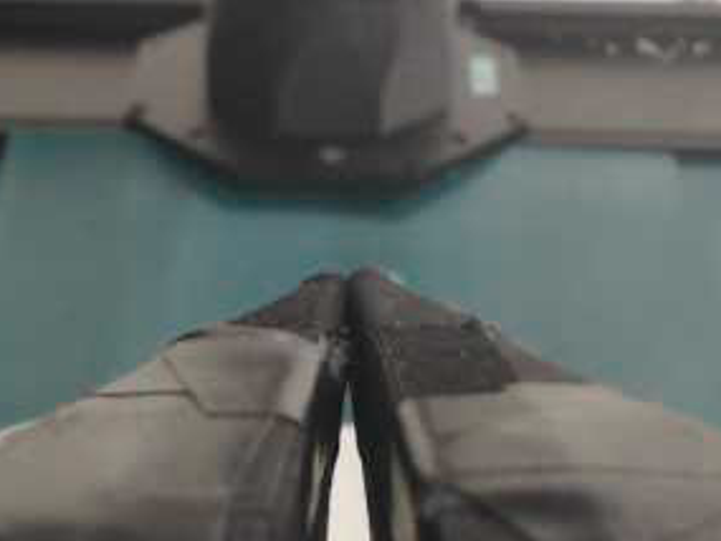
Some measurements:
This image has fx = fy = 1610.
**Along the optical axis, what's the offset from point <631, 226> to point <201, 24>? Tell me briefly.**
13.4 centimeters behind.

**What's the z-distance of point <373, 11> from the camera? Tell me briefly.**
Roughly 72.9 centimeters from the viewpoint.

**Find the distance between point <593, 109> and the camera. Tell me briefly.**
About 83.4 centimeters from the camera.

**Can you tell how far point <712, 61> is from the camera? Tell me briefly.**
89.2 centimeters from the camera.

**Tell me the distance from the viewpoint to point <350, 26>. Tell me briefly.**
73.2 centimeters from the camera.

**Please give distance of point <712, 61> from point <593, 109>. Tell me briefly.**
Just about 10.0 centimeters.

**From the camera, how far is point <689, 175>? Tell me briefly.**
Maybe 77.0 centimeters.

